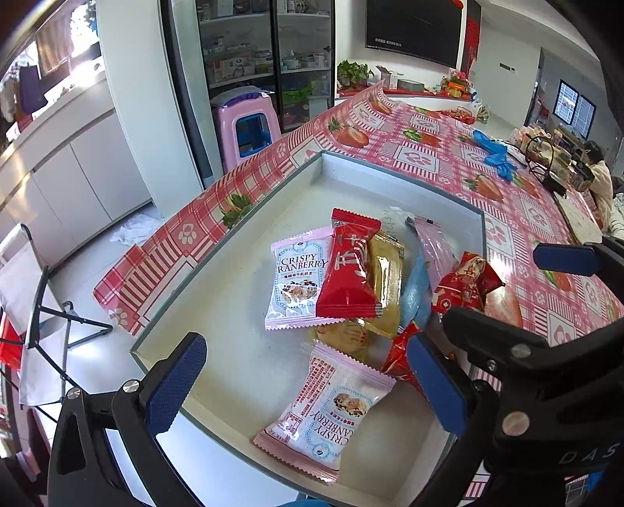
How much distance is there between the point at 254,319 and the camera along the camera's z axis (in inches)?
6.98

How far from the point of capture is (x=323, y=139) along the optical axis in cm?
32.4

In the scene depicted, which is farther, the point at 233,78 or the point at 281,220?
the point at 233,78

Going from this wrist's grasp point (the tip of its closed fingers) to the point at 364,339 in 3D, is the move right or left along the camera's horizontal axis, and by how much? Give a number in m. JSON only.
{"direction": "right", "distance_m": 0.039}

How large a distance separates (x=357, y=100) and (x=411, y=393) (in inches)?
20.12

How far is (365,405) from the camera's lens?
121mm

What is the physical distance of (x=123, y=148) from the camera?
2.504ft

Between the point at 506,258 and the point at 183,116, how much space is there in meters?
1.193

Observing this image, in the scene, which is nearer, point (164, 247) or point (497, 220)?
point (164, 247)

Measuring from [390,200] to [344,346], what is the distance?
18.6 centimetres

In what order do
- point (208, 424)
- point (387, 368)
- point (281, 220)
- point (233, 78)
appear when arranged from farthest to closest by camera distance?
1. point (233, 78)
2. point (281, 220)
3. point (387, 368)
4. point (208, 424)

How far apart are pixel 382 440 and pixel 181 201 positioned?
1291 millimetres

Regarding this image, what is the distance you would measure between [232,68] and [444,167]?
1380 millimetres

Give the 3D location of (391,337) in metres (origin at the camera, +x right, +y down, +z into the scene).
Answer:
(0.057, 0.048, 0.148)

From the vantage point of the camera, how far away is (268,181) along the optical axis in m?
0.251

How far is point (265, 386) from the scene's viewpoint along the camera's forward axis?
0.147m

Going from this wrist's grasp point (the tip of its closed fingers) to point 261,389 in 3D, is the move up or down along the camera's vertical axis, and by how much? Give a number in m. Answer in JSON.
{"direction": "down", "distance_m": 0.049}

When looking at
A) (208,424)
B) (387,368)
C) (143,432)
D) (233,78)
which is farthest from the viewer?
(233,78)

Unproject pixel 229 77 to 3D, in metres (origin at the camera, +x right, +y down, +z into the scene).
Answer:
(-0.460, -1.113, 1.030)

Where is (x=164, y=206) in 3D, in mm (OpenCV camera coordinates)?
(-741, -311, 1058)

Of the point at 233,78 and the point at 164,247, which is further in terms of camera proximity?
the point at 233,78

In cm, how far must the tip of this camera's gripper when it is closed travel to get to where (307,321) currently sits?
2.3

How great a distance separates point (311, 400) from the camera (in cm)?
12.6

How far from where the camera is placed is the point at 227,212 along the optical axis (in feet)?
0.706

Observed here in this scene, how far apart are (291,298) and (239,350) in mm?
55

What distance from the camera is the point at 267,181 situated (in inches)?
9.80

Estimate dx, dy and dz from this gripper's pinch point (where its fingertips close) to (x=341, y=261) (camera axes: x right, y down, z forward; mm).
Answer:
(22, -38, 19)
